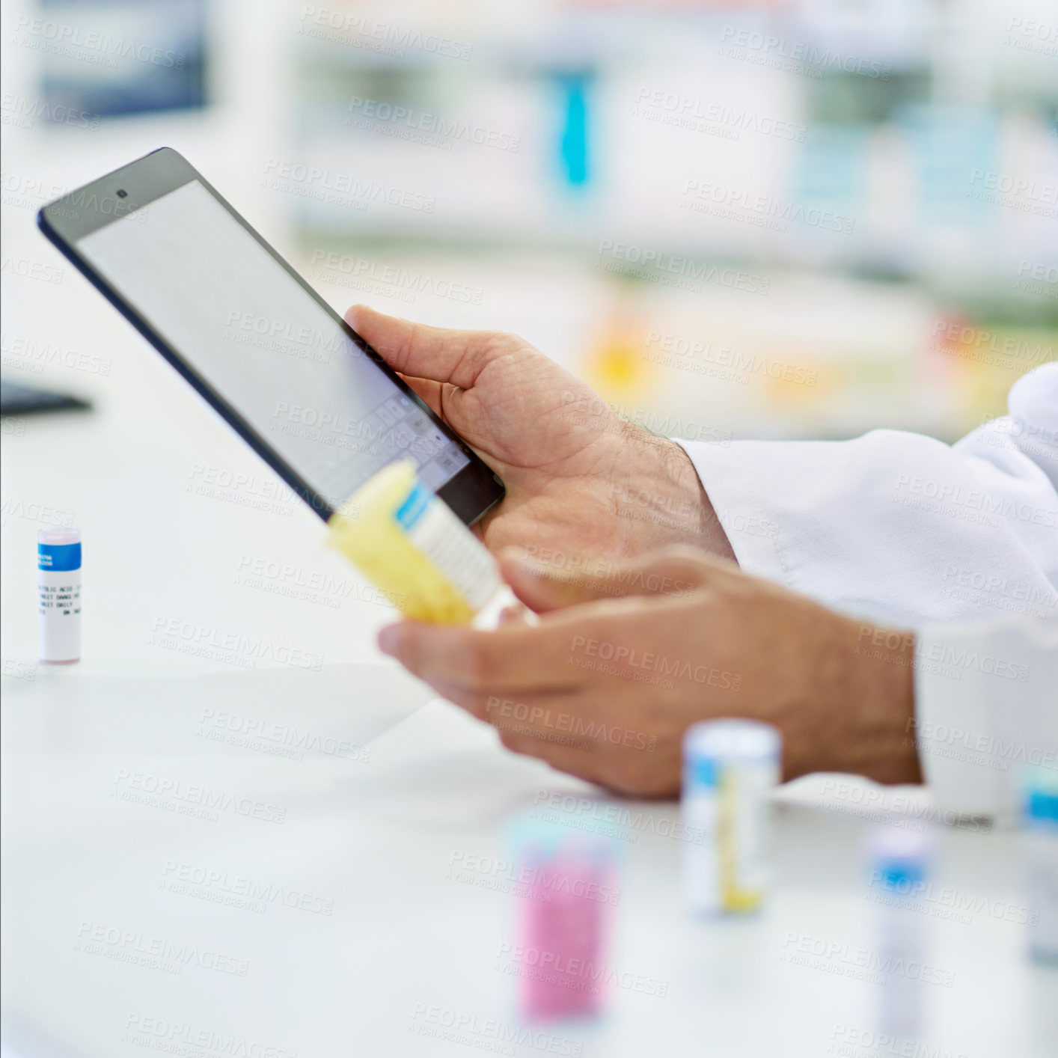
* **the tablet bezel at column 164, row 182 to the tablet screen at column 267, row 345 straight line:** 3 in
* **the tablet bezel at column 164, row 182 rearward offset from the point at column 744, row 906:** 7 in
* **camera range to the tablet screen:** 29 in
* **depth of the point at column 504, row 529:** 31 in
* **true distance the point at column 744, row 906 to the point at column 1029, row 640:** 5 in
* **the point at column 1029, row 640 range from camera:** 23 in
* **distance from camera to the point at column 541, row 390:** 33 in
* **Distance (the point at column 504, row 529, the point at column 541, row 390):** 3 in
